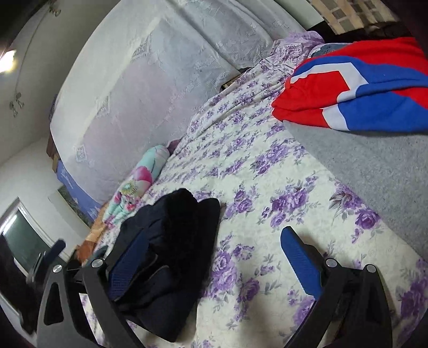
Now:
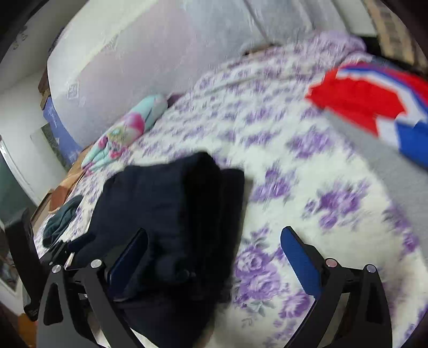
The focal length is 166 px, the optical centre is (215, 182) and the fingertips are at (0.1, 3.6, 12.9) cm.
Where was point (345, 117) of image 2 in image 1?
[299, 120]
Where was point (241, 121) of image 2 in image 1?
[223, 155]
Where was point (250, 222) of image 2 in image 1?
[221, 234]
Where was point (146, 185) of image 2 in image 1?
[144, 215]
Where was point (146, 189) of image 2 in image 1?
[145, 217]
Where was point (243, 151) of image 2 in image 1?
[221, 182]
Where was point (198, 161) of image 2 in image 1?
[179, 194]
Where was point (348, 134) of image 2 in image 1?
[301, 137]
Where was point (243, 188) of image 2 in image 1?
[219, 211]
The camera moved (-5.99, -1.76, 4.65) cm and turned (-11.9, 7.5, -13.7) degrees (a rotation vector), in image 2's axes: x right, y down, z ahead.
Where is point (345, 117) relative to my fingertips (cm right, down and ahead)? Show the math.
In image 1: (299, 120)
Lens distortion: too large to triangulate
Depth: about 16.0 cm
Right of the camera: about 17.9 cm
Down from the camera: about -8.9 cm
Offset = (right, down, depth) - fingertips = (17.9, -8.9, 16.0) - (0.1, 3.6, 12.9) = (17.8, -12.5, 3.1) cm
Between the fingers? no
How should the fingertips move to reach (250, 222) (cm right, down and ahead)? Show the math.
In image 1: (221, 234)
Lens distortion: small
With the camera's turn undone = (221, 234) rotated by (11.9, -7.5, 13.7) degrees = (191, 196)
Parallax in x = 191 - 250 = -59 px
Pixels from centre = 191 - 215 = -24 px
Depth = (focal length * move right - pixels from centre * move ahead) / parallax = (166 * (-5.99) - (-24) * 4.65) / (-59) = (-994.34 - (-111.6)) / (-59) = -882.74 / (-59) = 15.0 cm
Right of the camera: about 3.3 cm
Down from the camera: about 3.7 cm
Offset = (right, down, depth) - fingertips = (3.3, 3.7, 15.0) - (0.1, 3.6, 12.9) = (3.2, 0.1, 2.1) cm
Between the fingers? no
